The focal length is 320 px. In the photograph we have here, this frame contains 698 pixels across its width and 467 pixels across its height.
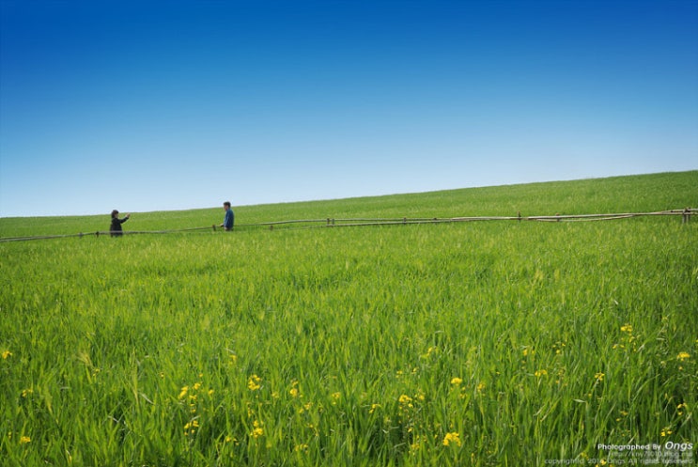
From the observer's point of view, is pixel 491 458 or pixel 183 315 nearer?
pixel 491 458

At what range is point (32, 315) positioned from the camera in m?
4.34

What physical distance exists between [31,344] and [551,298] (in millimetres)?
5838

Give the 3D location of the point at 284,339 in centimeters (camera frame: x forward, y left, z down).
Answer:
(328, 66, 107)

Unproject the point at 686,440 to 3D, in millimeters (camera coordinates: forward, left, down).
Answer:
(1733, -1804, 1105)

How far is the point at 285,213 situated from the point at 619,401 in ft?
128

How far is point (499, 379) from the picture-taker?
7.32ft

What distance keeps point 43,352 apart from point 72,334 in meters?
0.46

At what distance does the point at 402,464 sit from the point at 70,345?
3.54 meters

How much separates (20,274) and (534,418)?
1026cm

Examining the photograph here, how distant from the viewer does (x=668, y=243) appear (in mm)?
7168

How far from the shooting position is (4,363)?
9.46ft

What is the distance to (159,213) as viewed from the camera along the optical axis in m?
61.5

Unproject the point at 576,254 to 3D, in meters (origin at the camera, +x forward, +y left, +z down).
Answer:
(6.60, -4.63, 0.42)

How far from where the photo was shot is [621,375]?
2244 mm

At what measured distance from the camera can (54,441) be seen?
179 cm

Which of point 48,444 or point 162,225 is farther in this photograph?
point 162,225

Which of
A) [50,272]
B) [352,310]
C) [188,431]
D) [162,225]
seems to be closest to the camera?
[188,431]

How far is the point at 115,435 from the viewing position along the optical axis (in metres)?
1.86

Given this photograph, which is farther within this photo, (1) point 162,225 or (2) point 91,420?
(1) point 162,225

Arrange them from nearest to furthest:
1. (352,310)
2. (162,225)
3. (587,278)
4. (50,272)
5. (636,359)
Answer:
(636,359) → (352,310) → (587,278) → (50,272) → (162,225)

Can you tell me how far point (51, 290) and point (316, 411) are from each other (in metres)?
6.40

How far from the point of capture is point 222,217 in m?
39.7
